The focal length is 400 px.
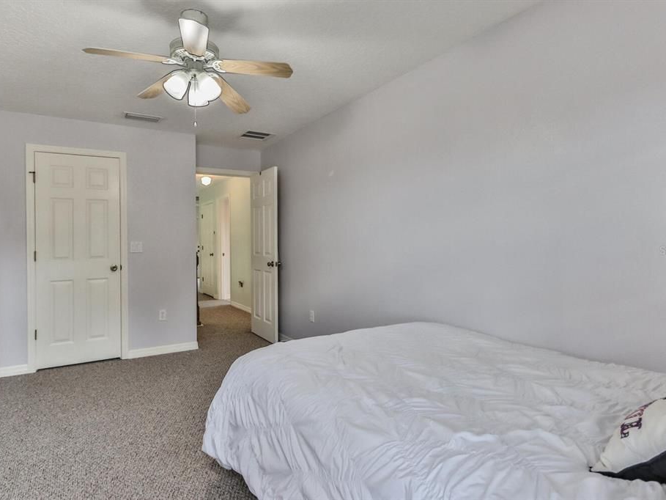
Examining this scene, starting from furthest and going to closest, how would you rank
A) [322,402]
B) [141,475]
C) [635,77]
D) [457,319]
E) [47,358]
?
[47,358]
[457,319]
[141,475]
[635,77]
[322,402]

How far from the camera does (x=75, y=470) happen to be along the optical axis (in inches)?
80.9

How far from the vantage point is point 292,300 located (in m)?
4.42

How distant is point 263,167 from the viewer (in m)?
5.04

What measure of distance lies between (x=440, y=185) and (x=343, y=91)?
118 centimetres

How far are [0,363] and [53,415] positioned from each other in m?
1.32

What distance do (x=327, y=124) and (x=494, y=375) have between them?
2.85 meters

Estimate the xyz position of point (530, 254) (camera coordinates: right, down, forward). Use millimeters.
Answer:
(1037, 21, 2091)

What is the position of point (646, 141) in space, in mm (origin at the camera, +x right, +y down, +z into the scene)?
(1294, -446, 1646)

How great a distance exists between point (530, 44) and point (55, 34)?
8.52 ft

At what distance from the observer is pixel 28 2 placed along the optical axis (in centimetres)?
196

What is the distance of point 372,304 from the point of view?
324 centimetres

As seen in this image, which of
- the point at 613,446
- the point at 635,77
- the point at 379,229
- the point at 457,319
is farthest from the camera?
the point at 379,229

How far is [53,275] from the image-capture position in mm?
3721

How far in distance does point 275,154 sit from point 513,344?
3.53m

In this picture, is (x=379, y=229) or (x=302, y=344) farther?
(x=379, y=229)

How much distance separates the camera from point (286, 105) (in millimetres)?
3466

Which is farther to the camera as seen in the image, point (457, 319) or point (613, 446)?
point (457, 319)

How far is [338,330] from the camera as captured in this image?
3686 millimetres

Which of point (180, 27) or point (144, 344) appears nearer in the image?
point (180, 27)

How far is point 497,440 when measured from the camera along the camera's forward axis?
1.06 meters

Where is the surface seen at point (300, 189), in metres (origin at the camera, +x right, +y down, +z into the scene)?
(-0.35, -0.65, 4.25)

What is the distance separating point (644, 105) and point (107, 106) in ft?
12.2
